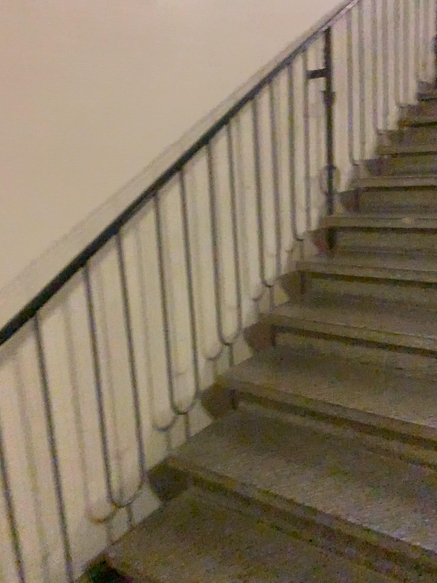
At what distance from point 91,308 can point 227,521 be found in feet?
2.65

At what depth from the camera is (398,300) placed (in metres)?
2.18

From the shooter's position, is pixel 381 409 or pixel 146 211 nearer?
pixel 381 409

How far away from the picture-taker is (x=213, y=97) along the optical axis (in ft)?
6.92

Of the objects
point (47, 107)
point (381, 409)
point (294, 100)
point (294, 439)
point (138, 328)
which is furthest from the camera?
point (294, 100)

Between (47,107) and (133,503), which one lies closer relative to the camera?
(47,107)

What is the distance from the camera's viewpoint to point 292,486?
5.15 ft

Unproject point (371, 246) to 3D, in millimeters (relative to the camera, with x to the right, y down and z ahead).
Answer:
(726, -215, 2500)

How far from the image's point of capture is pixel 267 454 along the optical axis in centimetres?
175

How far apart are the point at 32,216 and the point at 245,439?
3.36 ft

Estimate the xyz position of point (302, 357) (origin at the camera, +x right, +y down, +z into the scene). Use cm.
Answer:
(34, 27, 212)

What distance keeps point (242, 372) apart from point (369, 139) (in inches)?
72.4

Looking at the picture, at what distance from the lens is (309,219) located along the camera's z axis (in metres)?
2.76

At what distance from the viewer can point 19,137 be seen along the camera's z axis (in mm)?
1494

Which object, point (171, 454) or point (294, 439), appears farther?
point (171, 454)

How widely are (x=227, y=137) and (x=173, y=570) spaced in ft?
5.29

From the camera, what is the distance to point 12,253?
1517 millimetres

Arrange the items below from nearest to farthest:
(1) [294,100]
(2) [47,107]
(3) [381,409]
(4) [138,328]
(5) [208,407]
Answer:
(2) [47,107] → (3) [381,409] → (4) [138,328] → (5) [208,407] → (1) [294,100]

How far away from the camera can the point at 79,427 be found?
1790mm

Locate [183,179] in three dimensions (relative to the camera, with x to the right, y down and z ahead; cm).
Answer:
(-14, -43, 202)

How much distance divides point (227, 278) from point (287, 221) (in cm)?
52

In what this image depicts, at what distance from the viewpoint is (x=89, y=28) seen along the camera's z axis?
163 cm

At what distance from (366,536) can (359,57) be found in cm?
253
